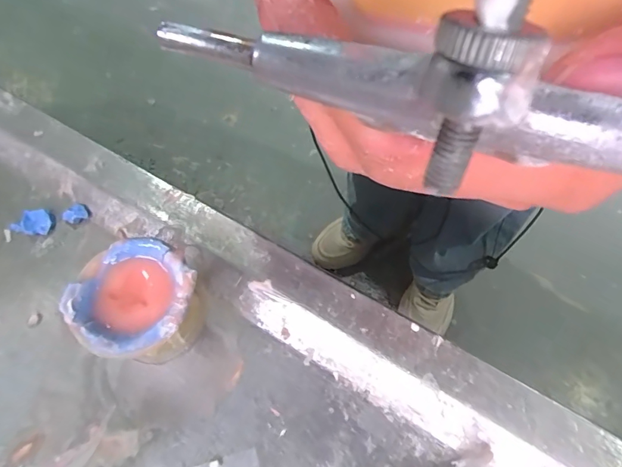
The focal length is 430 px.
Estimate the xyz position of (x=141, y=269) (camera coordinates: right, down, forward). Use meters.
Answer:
(-0.067, 0.014, 0.169)

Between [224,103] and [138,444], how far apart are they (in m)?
1.15

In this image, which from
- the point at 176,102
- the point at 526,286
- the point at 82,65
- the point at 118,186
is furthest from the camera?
the point at 82,65

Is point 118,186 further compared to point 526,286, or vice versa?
point 526,286

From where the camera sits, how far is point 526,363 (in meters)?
0.93

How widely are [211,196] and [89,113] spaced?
1.505 feet

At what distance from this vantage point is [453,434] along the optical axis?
0.547 ft

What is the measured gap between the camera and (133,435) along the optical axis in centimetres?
17.2

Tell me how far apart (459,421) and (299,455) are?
64 millimetres

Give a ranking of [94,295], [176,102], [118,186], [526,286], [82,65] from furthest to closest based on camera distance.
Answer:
[82,65], [176,102], [526,286], [118,186], [94,295]

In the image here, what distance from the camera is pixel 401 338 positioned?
0.584ft

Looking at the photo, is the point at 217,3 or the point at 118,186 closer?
the point at 118,186

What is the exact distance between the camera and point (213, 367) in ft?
0.60

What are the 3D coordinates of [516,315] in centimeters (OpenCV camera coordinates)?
(46.3, 18.4, 96.7)

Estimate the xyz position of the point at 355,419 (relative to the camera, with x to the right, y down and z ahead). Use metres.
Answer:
(0.018, 0.074, 0.172)

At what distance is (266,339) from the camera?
0.19 meters

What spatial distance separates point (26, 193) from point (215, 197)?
0.88 meters

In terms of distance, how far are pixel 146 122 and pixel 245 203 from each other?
14.49 inches

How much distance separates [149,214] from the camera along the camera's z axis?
20.6cm

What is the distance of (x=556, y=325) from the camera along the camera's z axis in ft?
3.11

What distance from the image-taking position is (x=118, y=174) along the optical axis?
215 millimetres

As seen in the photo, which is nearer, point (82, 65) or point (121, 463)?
point (121, 463)
